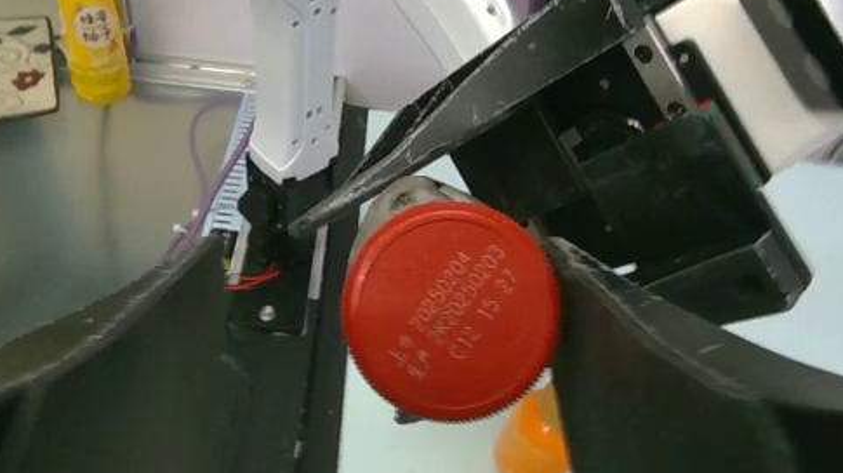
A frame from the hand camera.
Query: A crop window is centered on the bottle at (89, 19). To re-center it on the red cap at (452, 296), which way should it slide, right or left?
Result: right
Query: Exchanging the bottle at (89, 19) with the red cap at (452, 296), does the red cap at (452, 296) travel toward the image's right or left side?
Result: left
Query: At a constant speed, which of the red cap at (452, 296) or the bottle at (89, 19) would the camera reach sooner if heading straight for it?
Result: the red cap
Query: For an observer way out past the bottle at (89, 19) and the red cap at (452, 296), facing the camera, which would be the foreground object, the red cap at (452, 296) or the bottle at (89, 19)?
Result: the bottle
